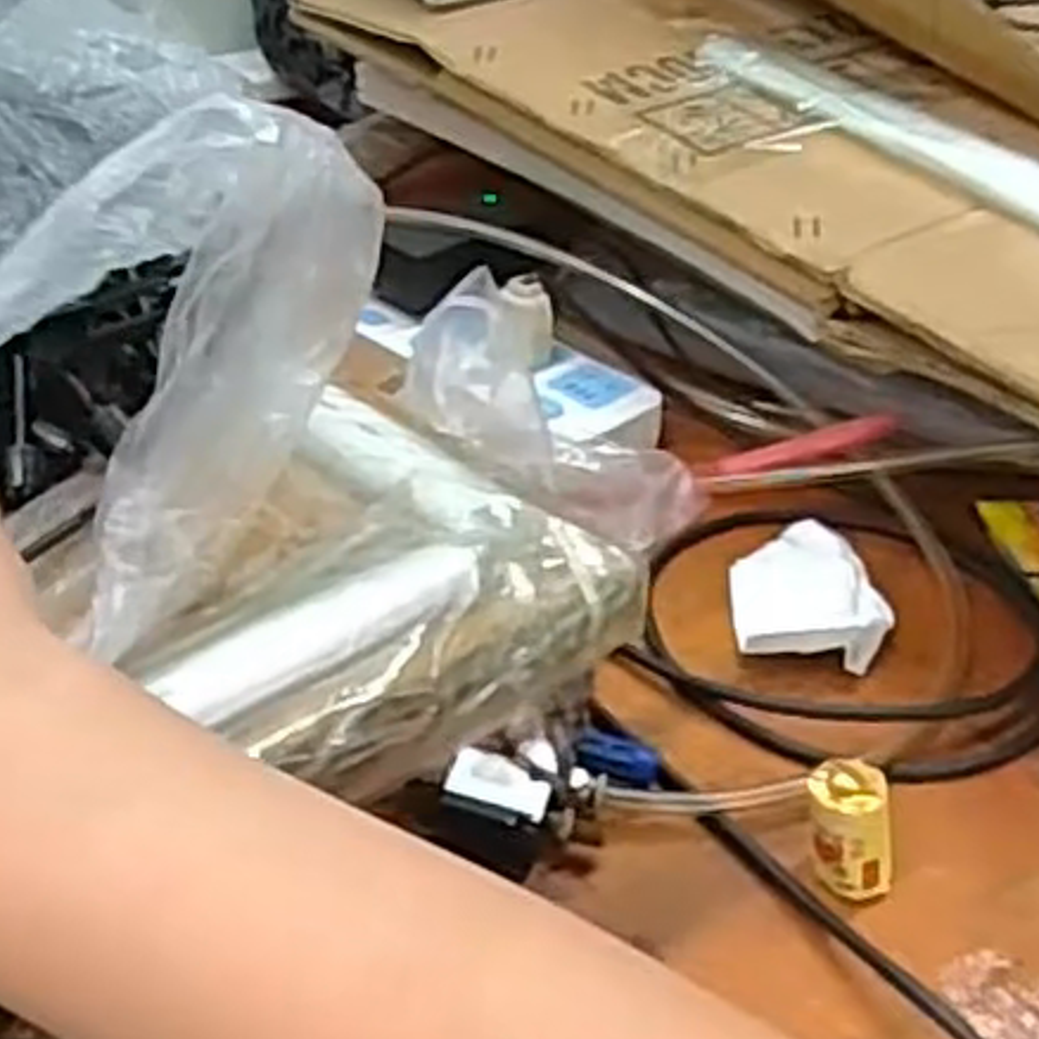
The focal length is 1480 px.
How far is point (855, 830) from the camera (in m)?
0.471
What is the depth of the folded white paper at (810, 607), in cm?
60.3
